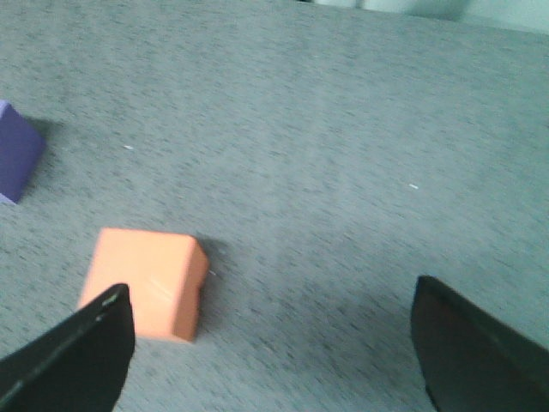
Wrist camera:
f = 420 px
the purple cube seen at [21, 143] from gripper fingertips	12.0 in
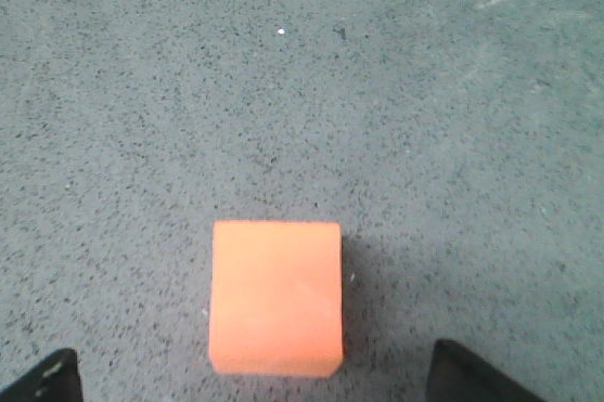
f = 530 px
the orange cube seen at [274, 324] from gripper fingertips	4.5 in
